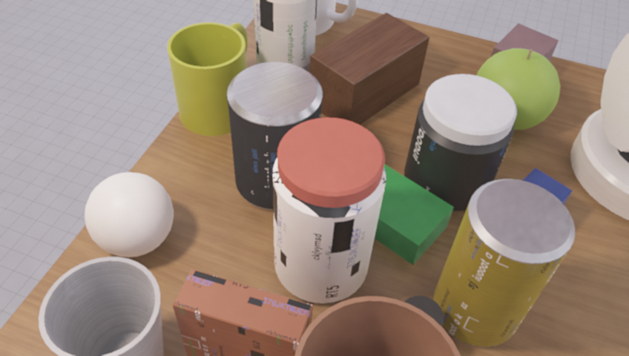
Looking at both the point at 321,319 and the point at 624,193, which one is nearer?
the point at 321,319

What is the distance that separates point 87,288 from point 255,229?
15.4cm

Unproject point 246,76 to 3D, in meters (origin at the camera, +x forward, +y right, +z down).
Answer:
(0.458, -0.054, -0.081)

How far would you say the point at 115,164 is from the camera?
57.47 inches

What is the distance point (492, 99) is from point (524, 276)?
0.555 ft

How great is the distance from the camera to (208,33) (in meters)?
0.557

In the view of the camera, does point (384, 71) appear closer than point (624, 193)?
No

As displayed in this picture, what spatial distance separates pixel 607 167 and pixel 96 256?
0.444 metres

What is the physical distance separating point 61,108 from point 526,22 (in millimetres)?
1489

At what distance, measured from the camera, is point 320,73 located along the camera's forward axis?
56.0cm

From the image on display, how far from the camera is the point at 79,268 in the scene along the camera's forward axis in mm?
367

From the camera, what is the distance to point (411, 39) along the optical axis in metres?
0.579

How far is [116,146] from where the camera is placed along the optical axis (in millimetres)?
1500

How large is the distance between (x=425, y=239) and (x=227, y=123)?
223mm

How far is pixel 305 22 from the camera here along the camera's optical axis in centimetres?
54.1

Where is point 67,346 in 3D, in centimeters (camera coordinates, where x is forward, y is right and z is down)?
(36.7, -15.6, 10.7)

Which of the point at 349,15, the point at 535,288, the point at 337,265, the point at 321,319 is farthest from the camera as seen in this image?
the point at 349,15

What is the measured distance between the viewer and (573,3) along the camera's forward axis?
204.5 cm

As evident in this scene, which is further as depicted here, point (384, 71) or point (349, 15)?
point (349, 15)

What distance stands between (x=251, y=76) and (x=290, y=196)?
131 millimetres

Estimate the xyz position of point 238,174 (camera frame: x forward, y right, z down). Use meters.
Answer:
(0.495, -0.065, -0.003)

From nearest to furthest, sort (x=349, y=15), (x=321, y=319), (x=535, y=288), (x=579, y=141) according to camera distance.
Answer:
(x=321, y=319) → (x=535, y=288) → (x=579, y=141) → (x=349, y=15)

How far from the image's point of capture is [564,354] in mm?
432
